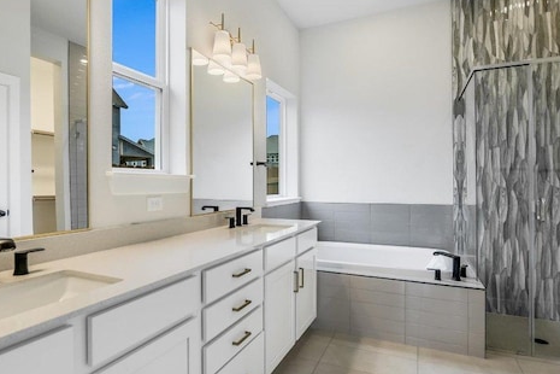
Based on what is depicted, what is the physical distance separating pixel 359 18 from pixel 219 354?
3711mm

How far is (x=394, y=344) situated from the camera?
2.79m

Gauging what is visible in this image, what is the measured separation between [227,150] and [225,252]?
4.04ft

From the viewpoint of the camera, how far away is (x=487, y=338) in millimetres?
2857

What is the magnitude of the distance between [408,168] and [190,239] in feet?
8.83

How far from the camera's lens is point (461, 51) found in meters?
3.65

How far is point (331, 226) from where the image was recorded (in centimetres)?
413

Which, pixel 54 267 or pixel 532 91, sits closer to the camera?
pixel 54 267

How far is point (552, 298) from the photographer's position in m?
3.01

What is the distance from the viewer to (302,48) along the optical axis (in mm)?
4232

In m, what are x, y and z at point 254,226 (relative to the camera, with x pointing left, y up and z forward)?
(0.19, -0.27, 2.58)

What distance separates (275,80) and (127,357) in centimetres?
301

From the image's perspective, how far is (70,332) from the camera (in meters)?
0.81

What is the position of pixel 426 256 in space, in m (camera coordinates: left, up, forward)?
(-1.35, -0.64, 3.58)

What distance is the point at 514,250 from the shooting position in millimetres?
3111

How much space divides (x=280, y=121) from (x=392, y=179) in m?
1.34

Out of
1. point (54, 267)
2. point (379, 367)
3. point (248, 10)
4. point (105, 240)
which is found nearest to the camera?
point (54, 267)

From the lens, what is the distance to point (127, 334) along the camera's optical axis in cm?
97

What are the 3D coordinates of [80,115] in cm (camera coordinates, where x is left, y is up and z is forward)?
(85, 31, 147)

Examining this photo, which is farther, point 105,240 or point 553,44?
point 553,44

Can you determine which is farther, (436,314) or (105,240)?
(436,314)

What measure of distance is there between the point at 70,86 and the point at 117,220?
2.08 feet

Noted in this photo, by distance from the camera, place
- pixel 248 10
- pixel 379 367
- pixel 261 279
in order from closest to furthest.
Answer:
pixel 261 279, pixel 379 367, pixel 248 10
